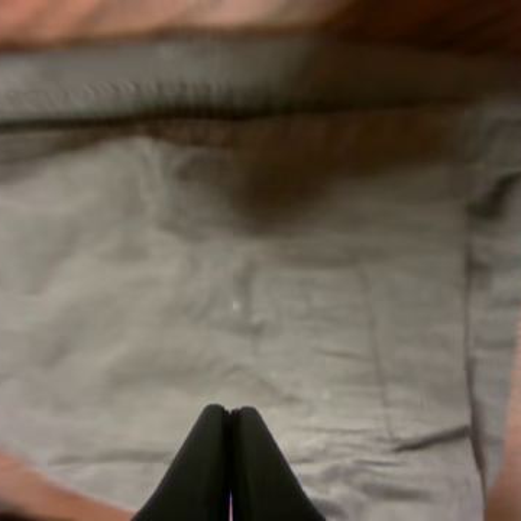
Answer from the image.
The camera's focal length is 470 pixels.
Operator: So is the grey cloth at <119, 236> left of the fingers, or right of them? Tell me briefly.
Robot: The grey cloth at <119, 236> lies to the gripper's left.
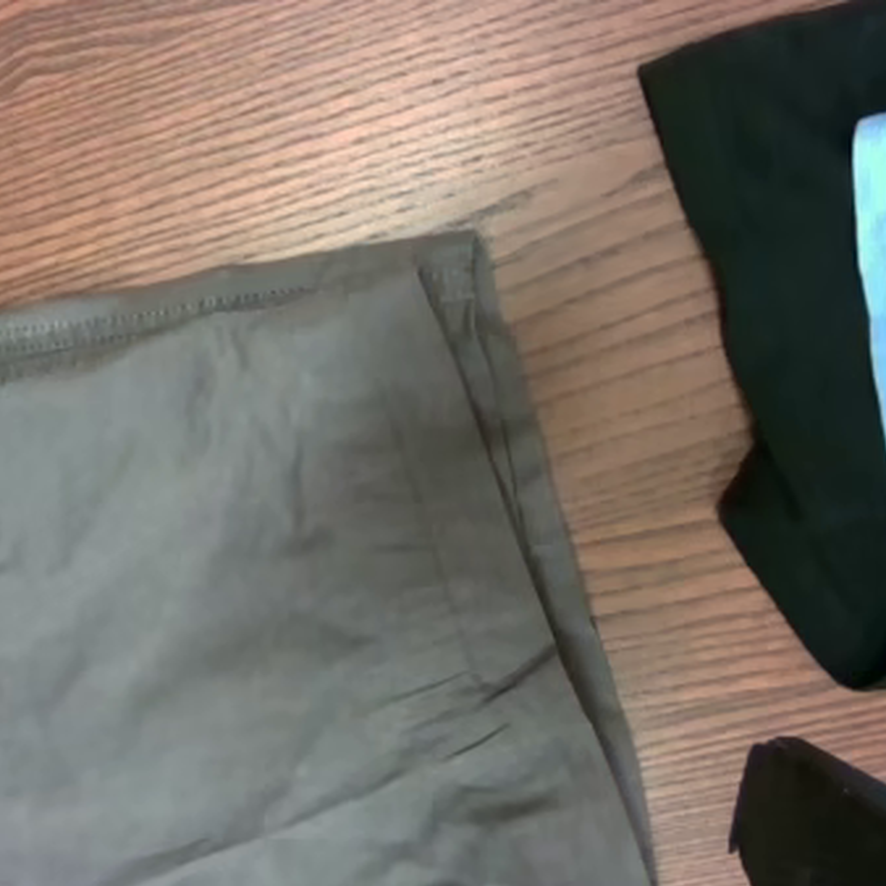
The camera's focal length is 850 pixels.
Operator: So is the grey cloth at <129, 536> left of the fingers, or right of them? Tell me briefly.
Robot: The grey cloth at <129, 536> lies to the gripper's left.
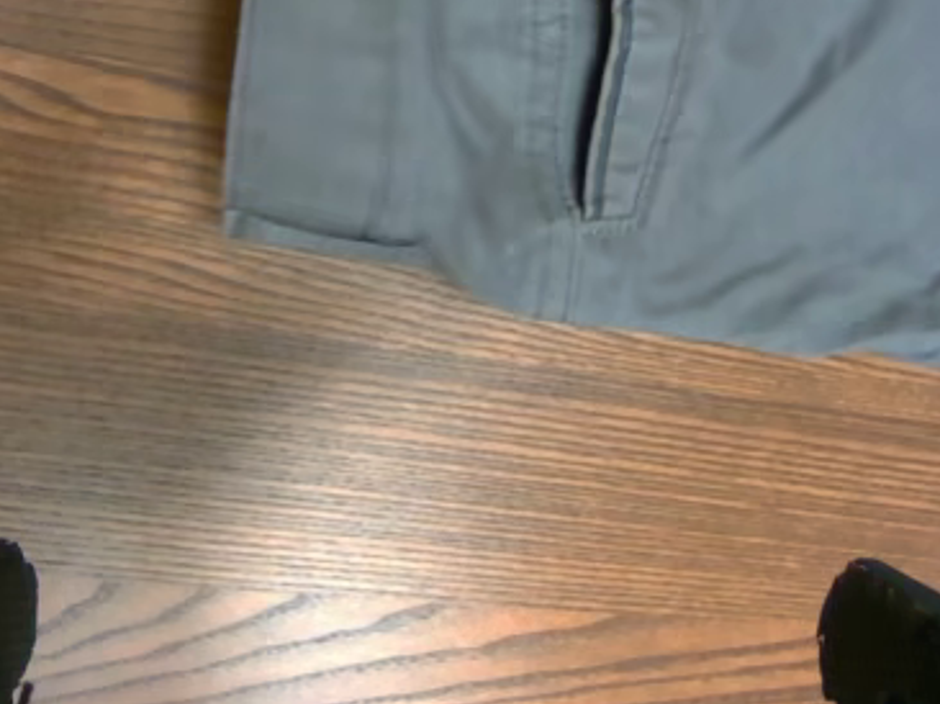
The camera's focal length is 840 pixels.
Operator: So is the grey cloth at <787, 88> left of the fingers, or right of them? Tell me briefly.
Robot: The grey cloth at <787, 88> lies to the gripper's right.
